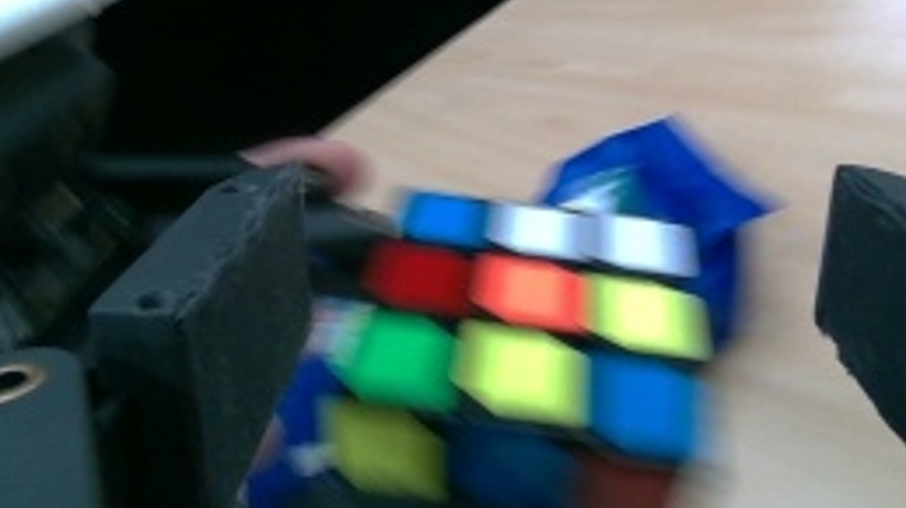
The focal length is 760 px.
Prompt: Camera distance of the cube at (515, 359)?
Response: 11.7 centimetres.

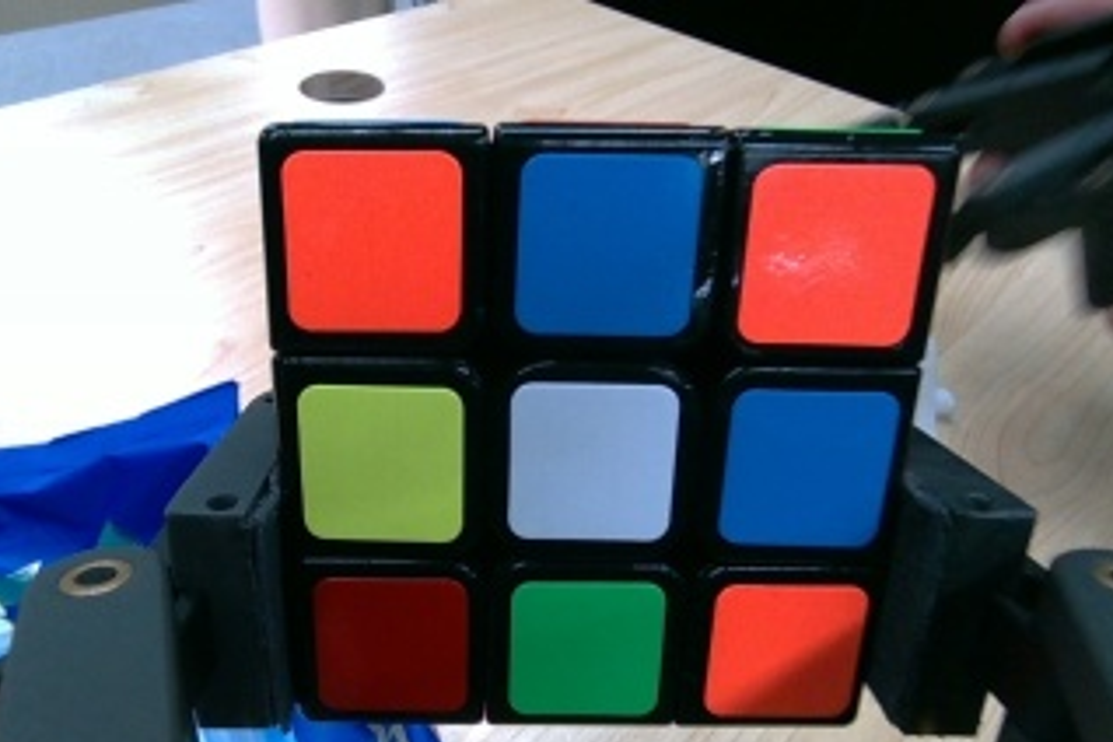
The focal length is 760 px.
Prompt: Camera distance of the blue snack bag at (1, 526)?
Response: 18.7 centimetres.

